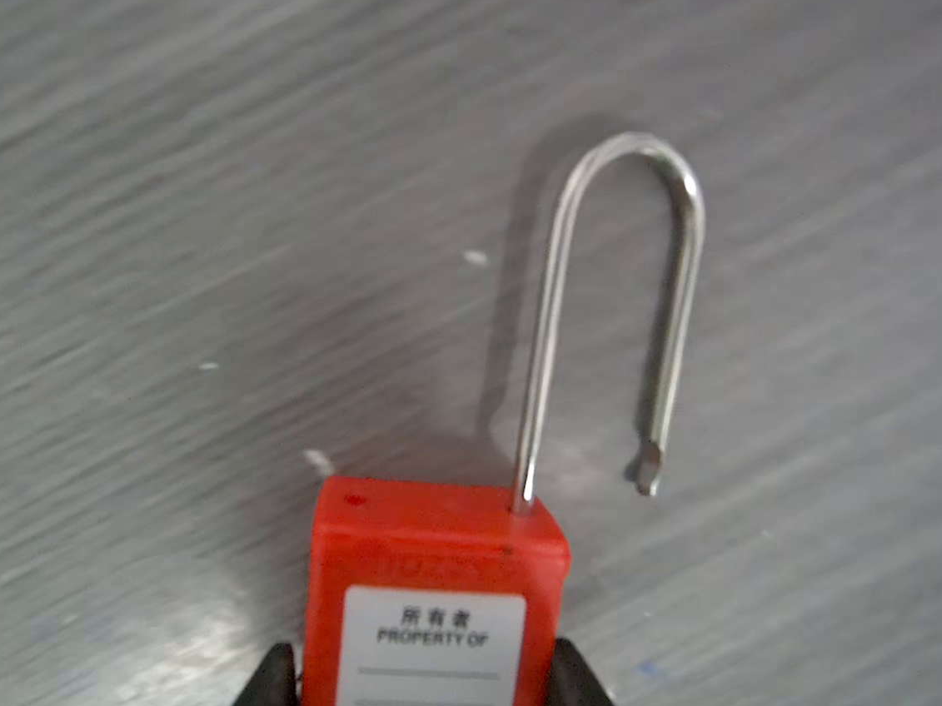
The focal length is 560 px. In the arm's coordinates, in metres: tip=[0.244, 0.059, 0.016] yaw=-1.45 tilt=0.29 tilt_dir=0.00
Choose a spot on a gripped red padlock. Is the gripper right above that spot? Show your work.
Gripped red padlock: at (436, 562)
Spot straight below the gripper: (415, 665)
Offset right in the picture ≈ 0.003 m
Offset up in the picture ≈ 0.023 m
Picture right, in the arm's axes = (cos(yaw), sin(yaw)) = (cos(-1.45), sin(-1.45)) = (0.121, -0.993)
Picture up, in the arm's axes = (-sin(yaw), cos(yaw)) = (0.993, 0.121)
Move = offset right * picture right + offset up * picture up = 0.003 * (0.121, -0.993) + 0.023 * (0.993, 0.121) = (0.023, 0.000) m
New position = tip + move = (0.244, 0.059) + (0.023, 0.000) = (0.267, 0.059) m
Length of the move = sqrt(0.023^2 + 0.000^2) = 0.023 m
Lined up (within 0.02 m)? 0.023 >= 0.02, so no
